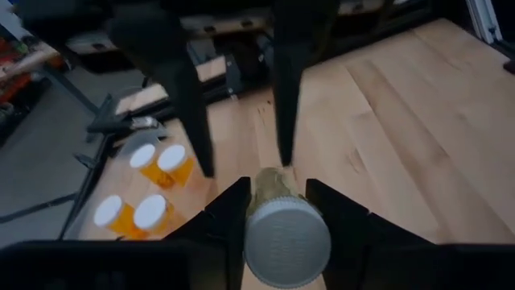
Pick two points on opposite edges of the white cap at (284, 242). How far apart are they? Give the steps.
Physical span ≈ 2.4 cm
Opposite edges: (245, 242), (330, 242)
Apparent span = 330 − 245 = 85 px
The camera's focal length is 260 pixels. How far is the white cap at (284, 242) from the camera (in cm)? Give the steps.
Distance from the camera = focal length × physical span ÷ apparent span = 260 × 2.4 ÷ 85 = 7.3 cm
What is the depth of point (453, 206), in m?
0.272
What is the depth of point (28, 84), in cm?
363.2
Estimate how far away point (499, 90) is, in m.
0.339
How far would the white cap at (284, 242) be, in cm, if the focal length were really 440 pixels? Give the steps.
Distance from the camera = focal length × physical span ÷ apparent span = 440 × 2.4 ÷ 85 = 12.4 cm
